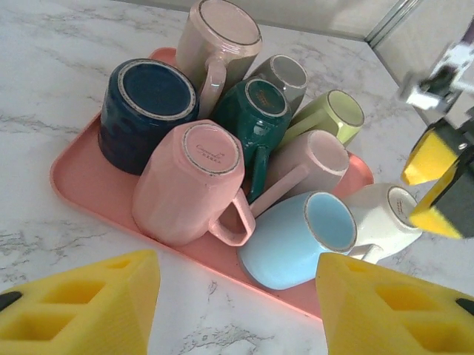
**A point one quarter of the way from the light blue mug seen at (x=309, y=225) toward the handle seen at (x=234, y=239) lies on which side of the light blue mug seen at (x=309, y=225), right or left?**
left

**After a horizontal flip of the image, would the handle seen at (x=234, y=239) sit on the left side of the light blue mug seen at (x=309, y=225)?**
no

**Reading the photo row by row from the top, which of the handle seen at (x=234, y=239) or the pale pink ceramic mug seen at (x=191, y=177) would you reach first?**
the pale pink ceramic mug

